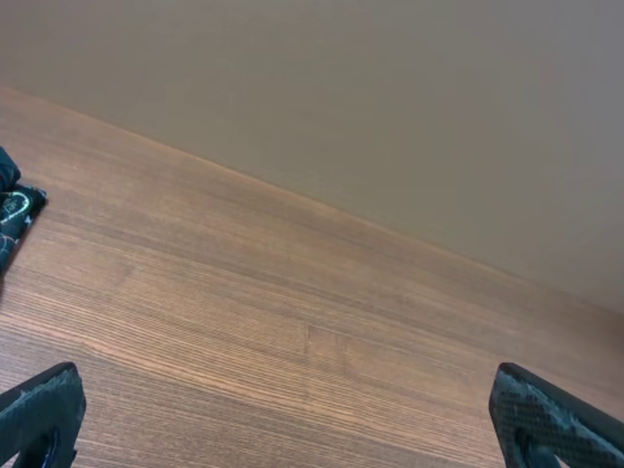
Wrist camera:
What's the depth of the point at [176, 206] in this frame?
Estimated at 46.4 cm.

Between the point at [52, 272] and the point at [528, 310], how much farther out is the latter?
The point at [528, 310] is farther by 29.8 cm.

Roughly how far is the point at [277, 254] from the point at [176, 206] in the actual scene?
12.5 cm

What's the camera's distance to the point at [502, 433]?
About 9.3 cm.

